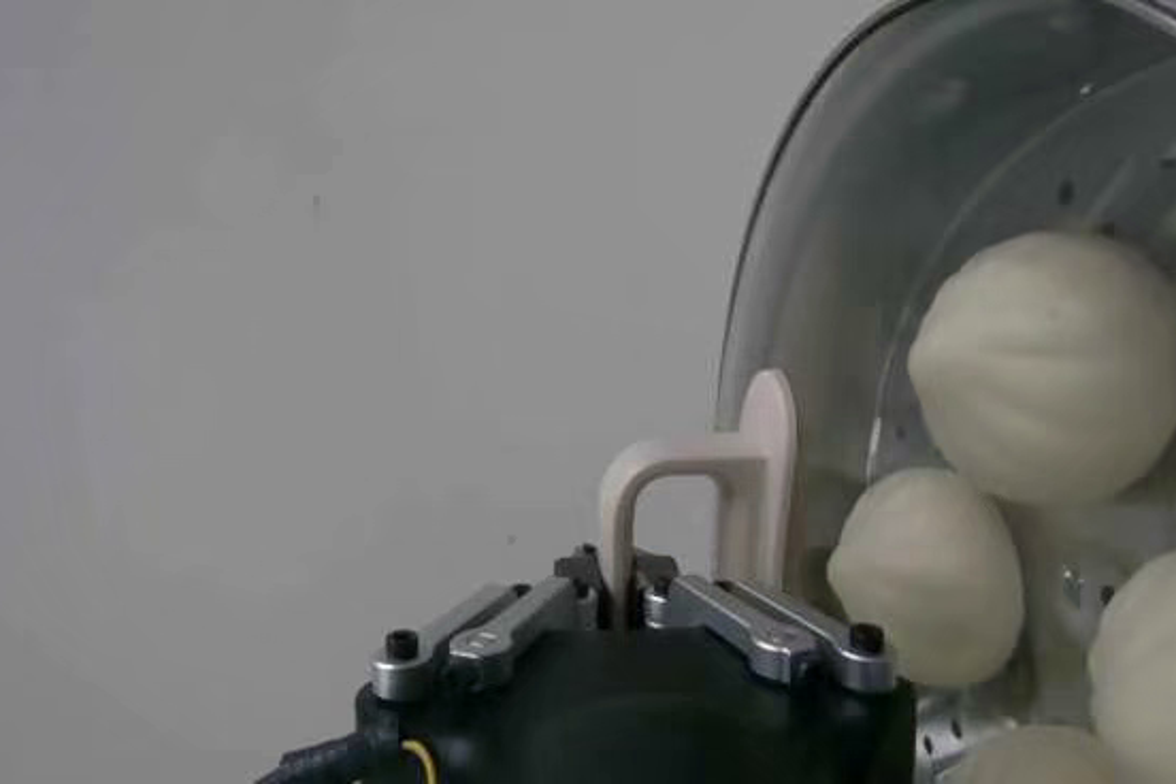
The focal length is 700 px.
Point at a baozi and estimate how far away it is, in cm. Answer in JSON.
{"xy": [1049, 363], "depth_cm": 17.7}
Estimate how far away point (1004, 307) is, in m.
0.187
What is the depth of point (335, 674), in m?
0.505
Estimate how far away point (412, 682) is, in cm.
15.1
